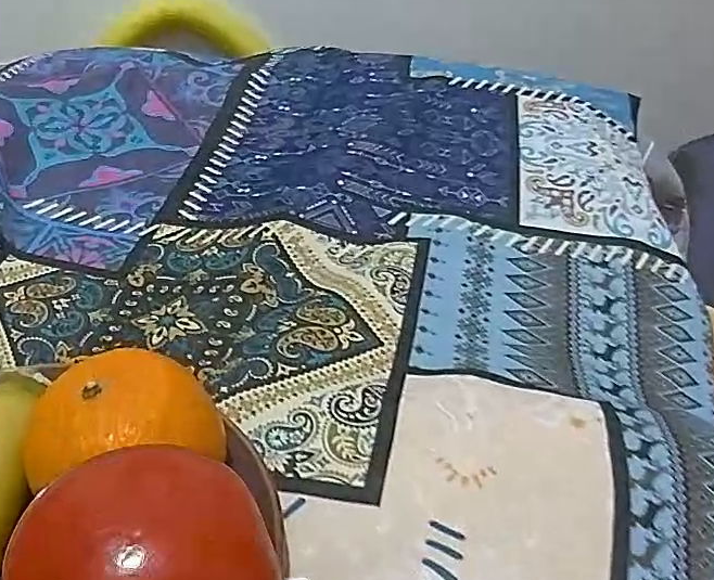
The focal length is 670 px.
I'm wondering how far pixel (x=686, y=183) is from pixel (x=689, y=279). I need it in centimeters. -> 98.3
Guess how far pixel (x=142, y=454) is from the lens. I need it in centimeters. -> 10.1
Which is at a greater distance from the camera, pixel (x=449, y=403) or pixel (x=570, y=230)? -> pixel (x=570, y=230)
Is it pixel (x=566, y=111) or pixel (x=686, y=183) that's farther from the camera? -> pixel (x=686, y=183)
